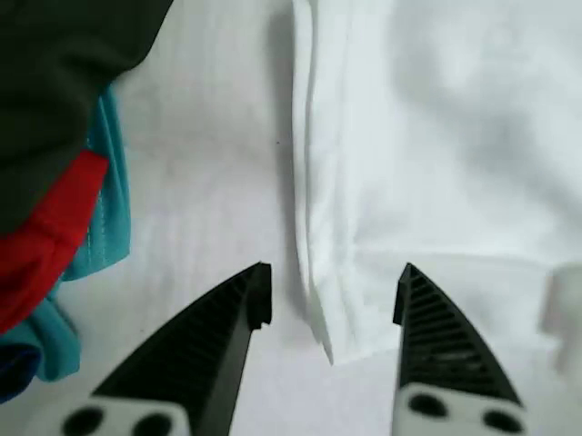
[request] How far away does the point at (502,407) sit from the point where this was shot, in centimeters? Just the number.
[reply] 7.6
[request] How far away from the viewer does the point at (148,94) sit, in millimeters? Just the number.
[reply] 162
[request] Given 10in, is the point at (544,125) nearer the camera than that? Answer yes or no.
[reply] Yes.
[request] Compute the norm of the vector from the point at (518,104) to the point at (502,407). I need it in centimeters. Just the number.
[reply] 12.9
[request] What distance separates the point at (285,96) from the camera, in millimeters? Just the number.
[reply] 162
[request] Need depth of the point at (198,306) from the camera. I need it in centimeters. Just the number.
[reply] 10.7
